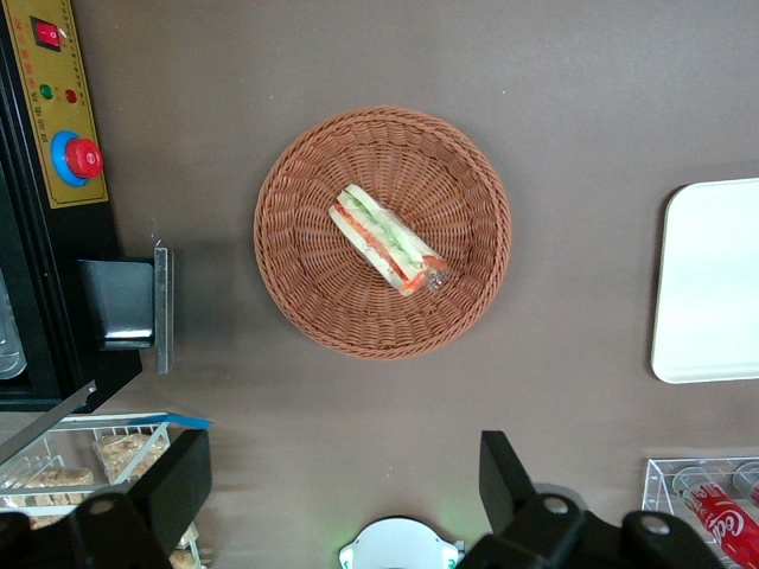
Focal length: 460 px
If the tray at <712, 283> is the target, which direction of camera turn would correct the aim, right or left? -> right
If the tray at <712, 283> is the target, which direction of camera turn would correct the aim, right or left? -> right
